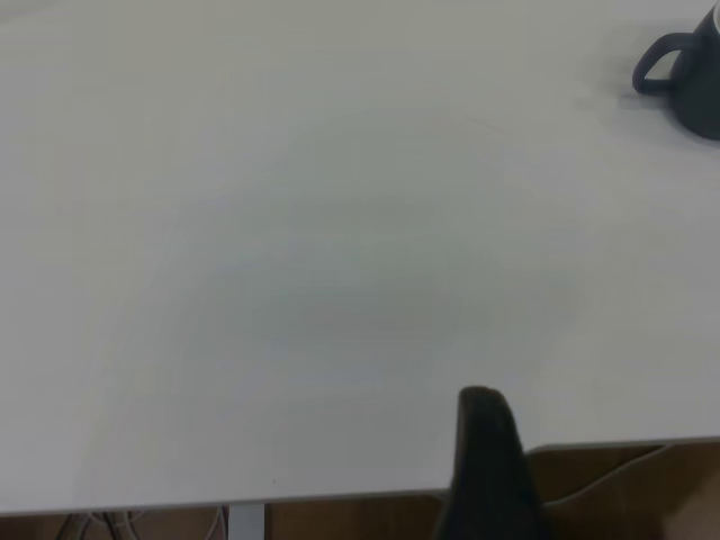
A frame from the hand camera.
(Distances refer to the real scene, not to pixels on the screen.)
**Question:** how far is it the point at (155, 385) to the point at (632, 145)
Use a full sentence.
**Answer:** From the point at (155, 385) to the point at (632, 145) it is 41.6cm.

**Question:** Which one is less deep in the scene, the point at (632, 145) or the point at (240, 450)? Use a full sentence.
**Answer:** From the camera's viewpoint, the closer of the point at (632, 145) and the point at (240, 450) is the point at (240, 450).

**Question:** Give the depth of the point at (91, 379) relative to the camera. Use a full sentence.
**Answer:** The point at (91, 379) lies at roughly 48.8cm from the camera.

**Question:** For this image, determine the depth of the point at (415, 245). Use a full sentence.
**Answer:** The point at (415, 245) lies at roughly 53.0cm from the camera.

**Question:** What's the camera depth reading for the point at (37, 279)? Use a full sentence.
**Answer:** The depth of the point at (37, 279) is 52.1cm.

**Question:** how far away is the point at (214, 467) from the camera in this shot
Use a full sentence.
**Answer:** From the viewpoint of this photo, the point at (214, 467) is 46.2cm away.

